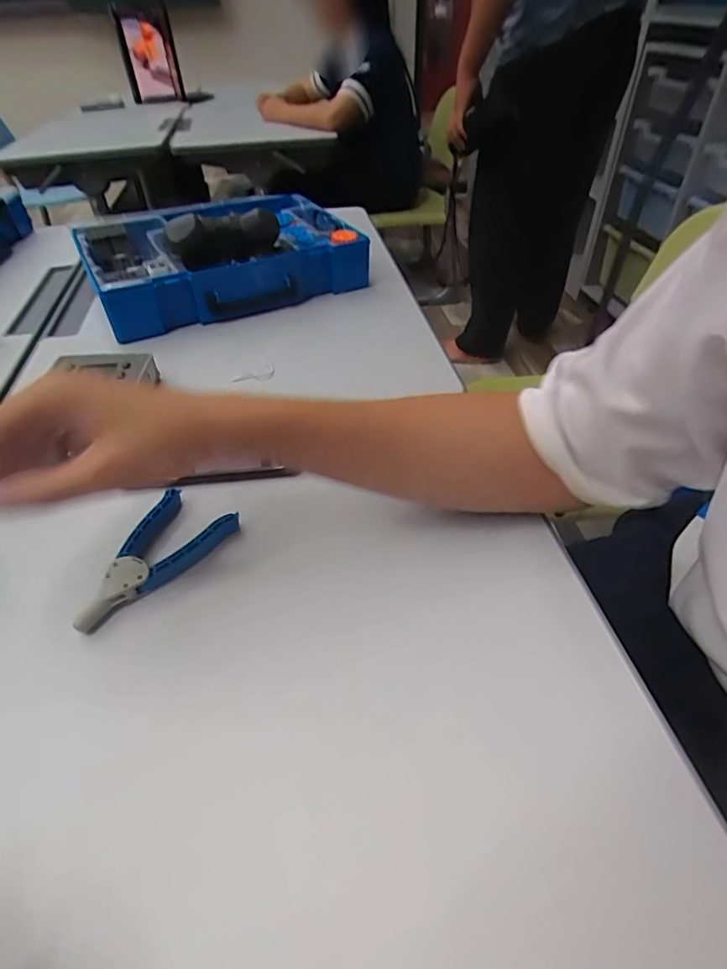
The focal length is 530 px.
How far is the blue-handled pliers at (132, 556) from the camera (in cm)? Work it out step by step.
Opposite edges: (80, 632), (235, 513)
True size across the view: about 14.8 cm
Apparent size = sqrt((235 - 80)^2 + (632 - 513)^2) = 195 px
Depth = focal length * true size / apparent size = 530 * 14.8 / 195 = 40.2 cm
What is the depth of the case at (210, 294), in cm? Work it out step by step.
Opposite edges: (95, 293), (364, 233)
True size across the view: about 39.8 cm
Apparent size = sqrt((364 - 95)^2 + (293 - 233)^2) = 276 px
Depth = focal length * true size / apparent size = 530 * 39.8 / 276 = 76.4 cm
